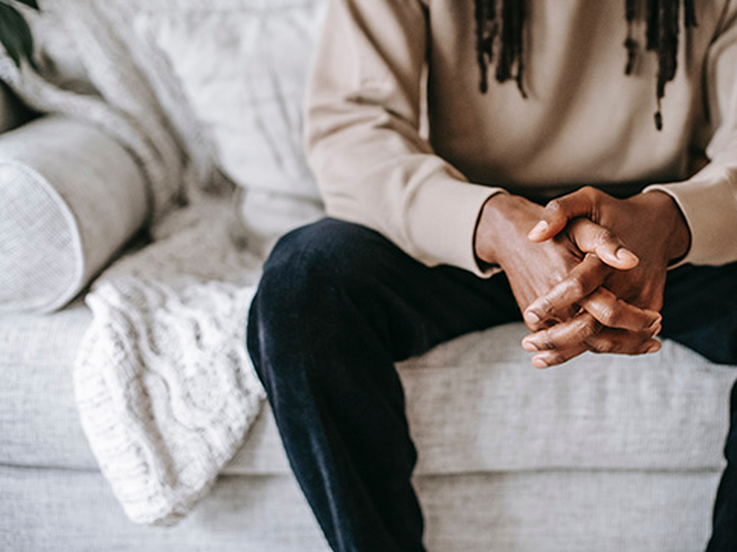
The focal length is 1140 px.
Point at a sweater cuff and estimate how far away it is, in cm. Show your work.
Location: (708, 218)
Edges: (690, 179), (728, 263)
Apparent size = sqrt((728 - 690)^2 + (263 - 179)^2) = 92 px
Real size: about 9.0 cm
Distance from the camera = focal length * real size / apparent size = 1140 * 9.0 / 92 = 111.5 cm
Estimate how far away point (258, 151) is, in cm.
151.5
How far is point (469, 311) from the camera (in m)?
1.213
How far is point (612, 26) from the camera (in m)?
1.258
